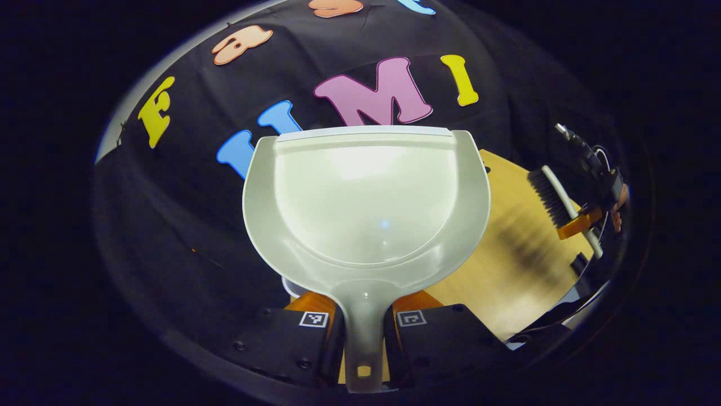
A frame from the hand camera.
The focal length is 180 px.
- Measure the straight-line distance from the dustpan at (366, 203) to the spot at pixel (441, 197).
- 0.067 m
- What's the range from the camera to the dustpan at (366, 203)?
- 0.152 m
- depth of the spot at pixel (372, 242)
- 0.146 m
